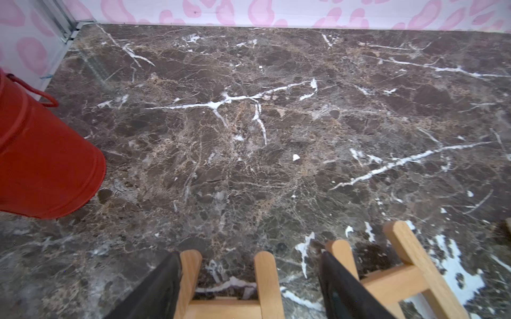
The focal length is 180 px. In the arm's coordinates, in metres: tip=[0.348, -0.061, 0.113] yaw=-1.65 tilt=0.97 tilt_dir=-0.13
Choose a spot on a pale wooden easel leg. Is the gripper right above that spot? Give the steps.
Pale wooden easel leg: at (267, 276)
Going straight down, the gripper lands at: (242, 261)
Error right in the picture ≈ 0.019 m
Error up in the picture ≈ -0.011 m
Picture right, in the arm's axes = (cos(yaw), sin(yaw)) = (cos(-1.65), sin(-1.65)) = (-0.079, -0.997)
Picture up, in the arm's axes = (-sin(yaw), cos(yaw)) = (0.997, -0.079)
Move = error right × picture right + error up × picture up = 0.019 × (-0.079, -0.997) + (-0.011) × (0.997, -0.079) = (-0.012, -0.018) m
New position = tip + move = (0.348, -0.061) + (-0.012, -0.018) = (0.336, -0.079) m
Length of the move = √((-0.012)² + (-0.018)²) = 0.022 m
Lined up (within 0.02 m)? 0.022 ≥ 0.02, so no
